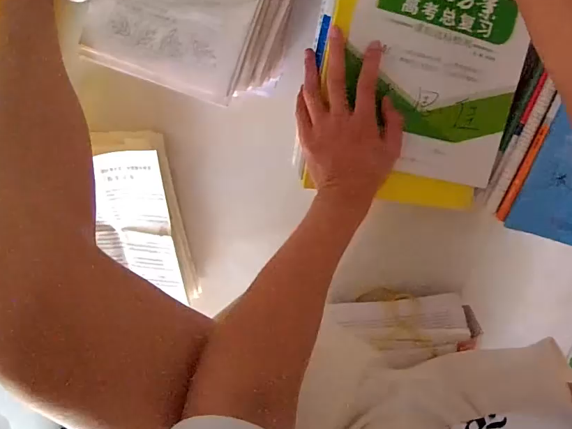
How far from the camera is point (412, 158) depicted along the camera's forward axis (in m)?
0.470

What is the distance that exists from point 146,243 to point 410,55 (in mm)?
434

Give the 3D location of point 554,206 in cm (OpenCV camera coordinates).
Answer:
(33.8, 0.0, 47.0)

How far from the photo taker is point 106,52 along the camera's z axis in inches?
16.80

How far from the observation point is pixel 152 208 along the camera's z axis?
0.561 metres

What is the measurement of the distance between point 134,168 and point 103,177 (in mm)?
50

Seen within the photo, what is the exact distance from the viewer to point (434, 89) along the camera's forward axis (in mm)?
439

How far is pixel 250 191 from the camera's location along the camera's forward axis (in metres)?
0.564

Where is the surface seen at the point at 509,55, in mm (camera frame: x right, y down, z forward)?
(257, -184, 425)

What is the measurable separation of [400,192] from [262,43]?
230mm

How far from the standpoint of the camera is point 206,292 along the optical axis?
2.074 ft

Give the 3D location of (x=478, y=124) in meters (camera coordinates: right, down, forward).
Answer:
(0.222, -0.102, 0.453)

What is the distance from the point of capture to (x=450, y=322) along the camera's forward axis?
0.583 m

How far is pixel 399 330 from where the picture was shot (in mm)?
569

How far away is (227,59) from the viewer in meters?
0.418
